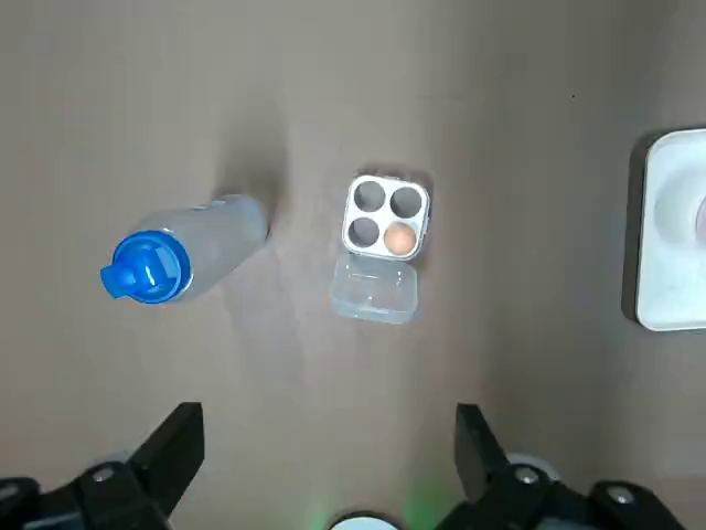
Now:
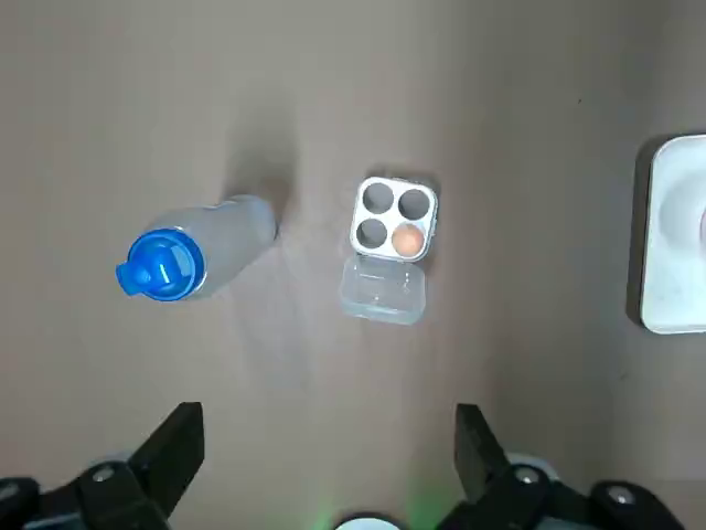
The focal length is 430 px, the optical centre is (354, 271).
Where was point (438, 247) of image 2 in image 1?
[431, 246]
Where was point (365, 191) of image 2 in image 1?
[357, 189]
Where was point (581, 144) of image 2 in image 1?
[575, 139]
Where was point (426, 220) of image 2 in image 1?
[418, 218]
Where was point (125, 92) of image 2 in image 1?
[113, 92]
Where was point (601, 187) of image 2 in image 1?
[596, 182]
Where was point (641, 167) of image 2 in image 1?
[636, 162]
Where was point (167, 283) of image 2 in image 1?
[152, 285]
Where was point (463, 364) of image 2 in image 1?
[458, 363]
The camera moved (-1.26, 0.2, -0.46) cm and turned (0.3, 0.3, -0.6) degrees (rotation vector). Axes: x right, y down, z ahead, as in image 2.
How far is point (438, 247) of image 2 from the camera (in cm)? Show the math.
In image 1: (431, 246)
Lens distortion: small
Corrected for the turn = (431, 246) rotated by (-0.3, -0.3, 0.6) degrees = (429, 249)
Disparity in x = 429 - 438 = -9 px, too small to triangulate
Estimated depth ~ 59.5 cm
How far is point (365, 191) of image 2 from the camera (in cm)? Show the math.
In image 1: (357, 189)
Lens distortion: small
Corrected for the turn = (357, 189) rotated by (-0.3, -0.3, 0.6) degrees = (356, 191)
Disparity in x = 356 - 365 = -9 px, too small to triangulate
Estimated depth ~ 56.3 cm
